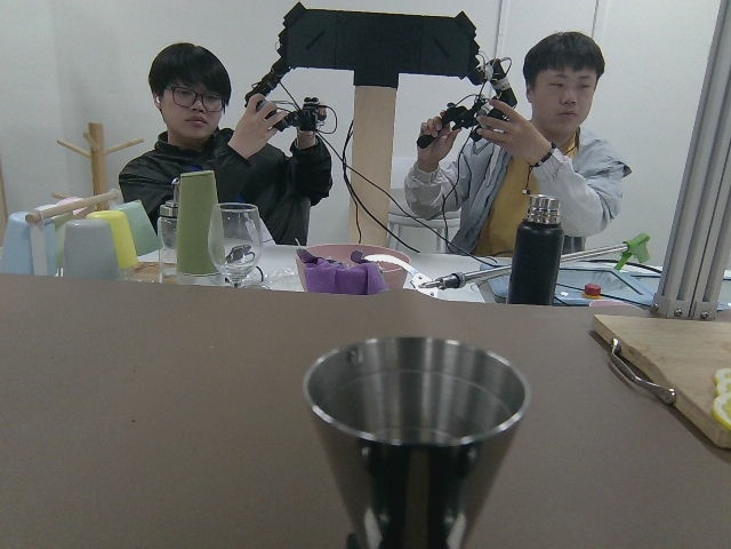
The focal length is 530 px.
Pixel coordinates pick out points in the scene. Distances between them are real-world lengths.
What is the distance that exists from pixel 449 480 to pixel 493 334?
446mm

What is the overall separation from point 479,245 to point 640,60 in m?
1.445

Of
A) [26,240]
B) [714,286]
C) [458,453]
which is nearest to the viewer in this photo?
[458,453]

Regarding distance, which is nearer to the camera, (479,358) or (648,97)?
(479,358)

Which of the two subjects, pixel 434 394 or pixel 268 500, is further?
pixel 268 500

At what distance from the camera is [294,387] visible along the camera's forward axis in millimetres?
445

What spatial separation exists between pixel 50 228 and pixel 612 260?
118.9cm

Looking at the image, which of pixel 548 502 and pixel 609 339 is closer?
pixel 548 502

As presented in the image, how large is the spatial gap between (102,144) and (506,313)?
0.795 meters

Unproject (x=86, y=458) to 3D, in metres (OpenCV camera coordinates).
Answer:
(-0.179, 0.116, 0.339)

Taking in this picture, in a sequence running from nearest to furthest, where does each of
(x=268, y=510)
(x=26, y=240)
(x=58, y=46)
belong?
(x=268, y=510)
(x=26, y=240)
(x=58, y=46)

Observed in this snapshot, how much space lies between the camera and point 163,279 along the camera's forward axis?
873 millimetres

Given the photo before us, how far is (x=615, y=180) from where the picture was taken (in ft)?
4.545

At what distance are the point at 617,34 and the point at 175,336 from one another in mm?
2523

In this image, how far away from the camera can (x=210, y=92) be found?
1330 millimetres

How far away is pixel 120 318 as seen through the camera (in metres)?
0.565

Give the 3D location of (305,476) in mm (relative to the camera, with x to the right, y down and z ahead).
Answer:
(-38, 125, 335)

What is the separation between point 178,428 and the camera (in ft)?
1.238

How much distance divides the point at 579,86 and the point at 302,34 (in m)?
0.747

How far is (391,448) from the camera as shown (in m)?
0.148

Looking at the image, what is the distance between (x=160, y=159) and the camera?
1.431 m

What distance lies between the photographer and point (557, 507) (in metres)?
0.321

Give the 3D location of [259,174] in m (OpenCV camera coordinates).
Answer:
(-0.302, -0.293, 1.511)
